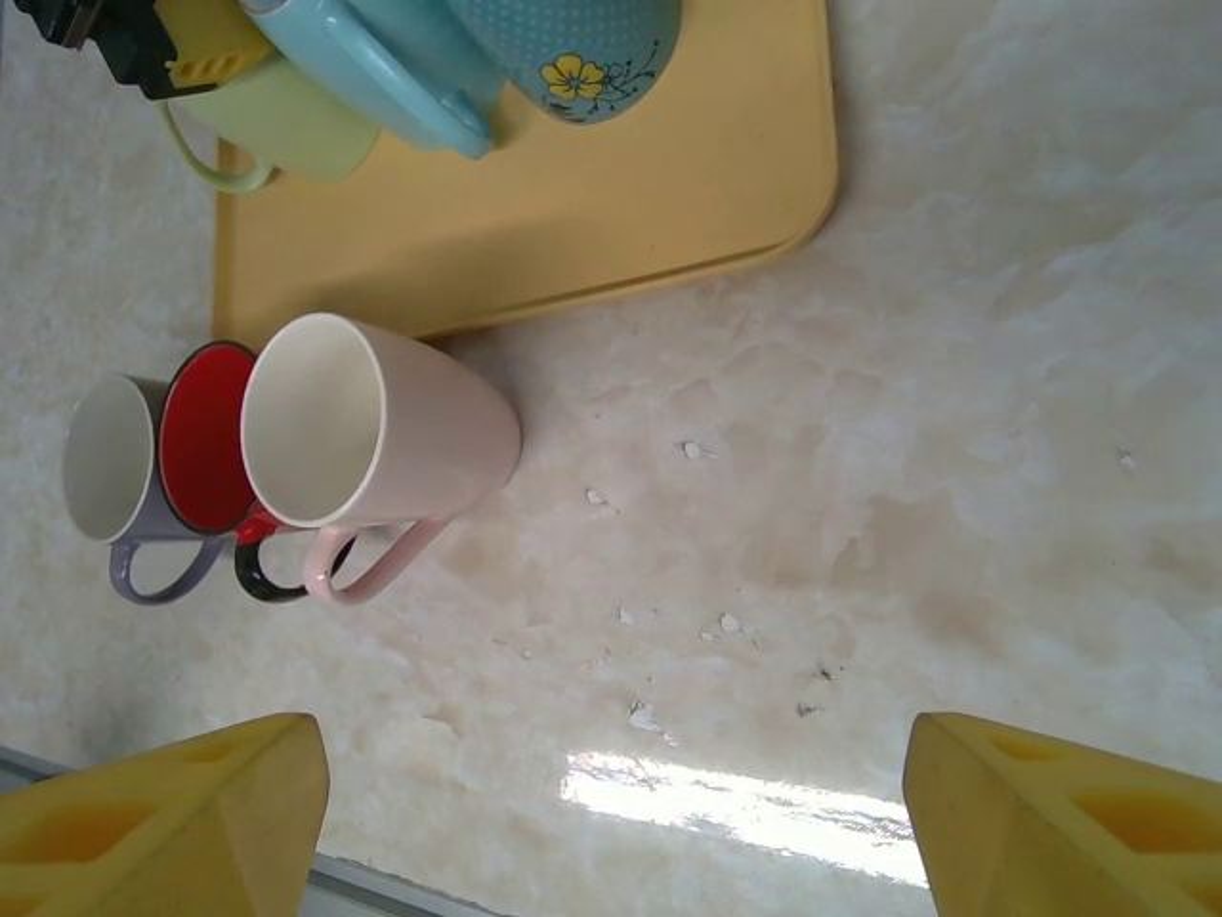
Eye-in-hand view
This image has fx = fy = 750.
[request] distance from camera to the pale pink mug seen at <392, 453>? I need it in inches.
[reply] 10.6 inches
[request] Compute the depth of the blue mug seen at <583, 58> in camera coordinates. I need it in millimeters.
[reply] 307 millimeters
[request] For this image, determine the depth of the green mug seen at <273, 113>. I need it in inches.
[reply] 14.8 inches
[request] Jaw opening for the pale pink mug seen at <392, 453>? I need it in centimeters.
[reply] 9.3 centimeters
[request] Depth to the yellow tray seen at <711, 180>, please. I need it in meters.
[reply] 0.318 meters
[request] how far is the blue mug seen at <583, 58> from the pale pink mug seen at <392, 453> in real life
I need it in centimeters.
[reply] 18.0 centimeters
